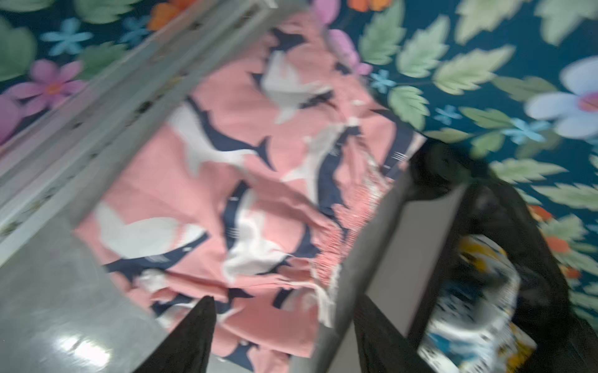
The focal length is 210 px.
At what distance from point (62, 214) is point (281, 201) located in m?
0.191

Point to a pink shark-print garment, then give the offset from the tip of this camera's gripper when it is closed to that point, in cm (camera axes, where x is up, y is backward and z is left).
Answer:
(245, 180), offset (5.8, -11.8, 4.3)

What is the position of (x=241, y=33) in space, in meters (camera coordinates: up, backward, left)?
(0.178, -0.256, 0.058)

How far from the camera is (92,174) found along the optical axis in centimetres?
18.9

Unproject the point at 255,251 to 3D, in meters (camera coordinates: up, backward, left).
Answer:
(-0.059, -0.207, 0.033)

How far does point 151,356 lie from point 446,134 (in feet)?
1.311

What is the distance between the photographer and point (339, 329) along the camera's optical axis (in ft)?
0.953

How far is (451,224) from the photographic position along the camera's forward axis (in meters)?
0.225

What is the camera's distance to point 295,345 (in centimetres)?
21.3

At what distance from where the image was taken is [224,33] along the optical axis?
0.248 metres

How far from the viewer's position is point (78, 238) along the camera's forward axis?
181 mm

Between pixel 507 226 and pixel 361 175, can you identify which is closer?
pixel 361 175

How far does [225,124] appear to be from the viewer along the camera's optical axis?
8.13 inches

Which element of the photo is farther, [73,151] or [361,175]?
[361,175]

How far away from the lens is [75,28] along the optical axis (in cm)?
18.5

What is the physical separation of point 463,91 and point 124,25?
391 mm

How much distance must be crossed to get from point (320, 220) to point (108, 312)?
0.216 metres

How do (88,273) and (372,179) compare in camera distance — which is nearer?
(88,273)
